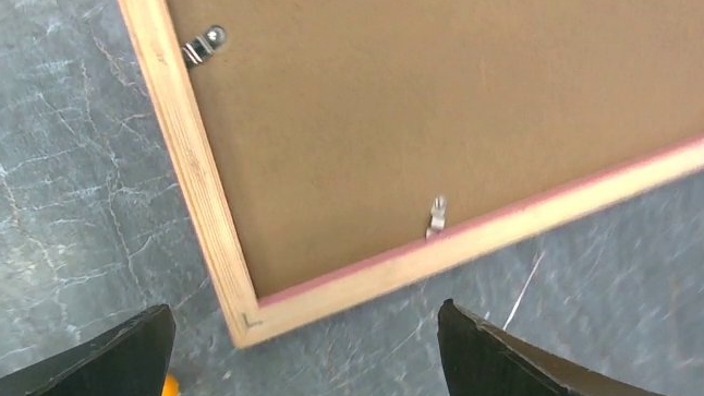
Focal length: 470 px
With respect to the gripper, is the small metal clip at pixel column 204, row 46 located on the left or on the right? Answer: Left
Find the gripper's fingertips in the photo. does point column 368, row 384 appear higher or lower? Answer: Lower
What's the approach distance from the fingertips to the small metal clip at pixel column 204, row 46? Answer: 9.5 centimeters
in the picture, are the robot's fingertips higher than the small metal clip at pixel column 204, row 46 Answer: No
